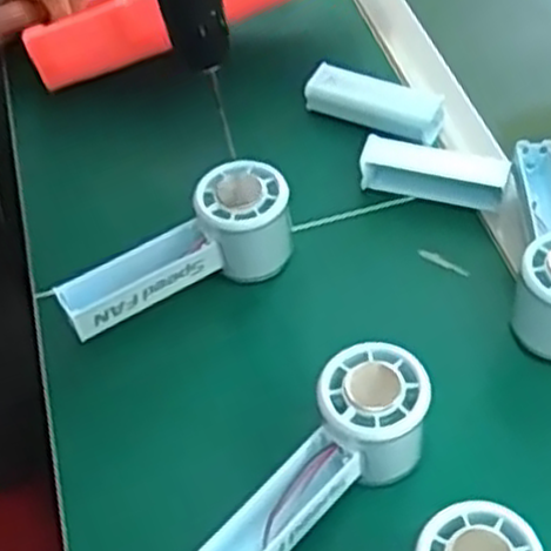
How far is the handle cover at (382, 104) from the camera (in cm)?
66.0
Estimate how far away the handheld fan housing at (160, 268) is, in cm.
55.3
